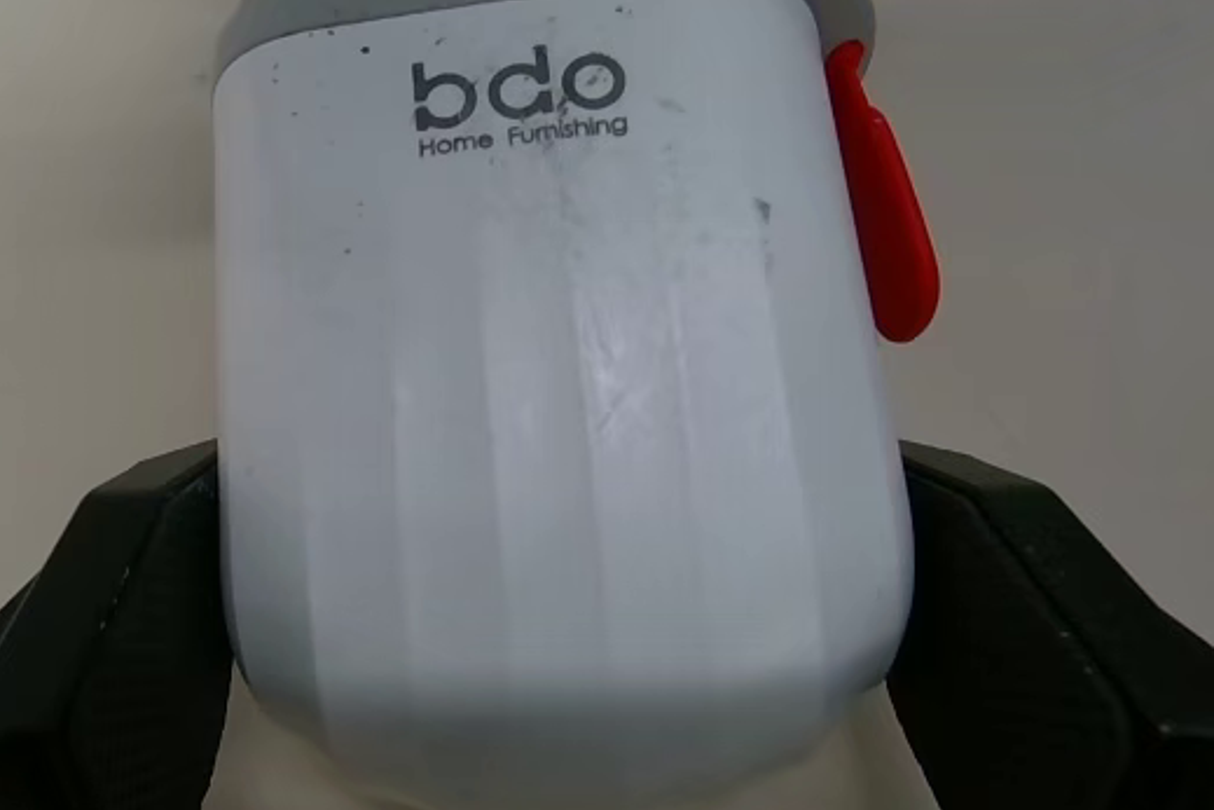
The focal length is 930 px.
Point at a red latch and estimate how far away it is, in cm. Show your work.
Pixel: (883, 225)
Opposite edges: (855, 43), (915, 339)
Size in the image = √((915 - 855)² + (339 - 43)²) = 302 px
Actual size ≈ 3.2 cm
Depth = focal length × actual size / size in the image = 930 × 3.2 / 302 = 9.9 cm
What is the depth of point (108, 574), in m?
0.07
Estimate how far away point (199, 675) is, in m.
0.08
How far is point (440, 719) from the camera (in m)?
0.07
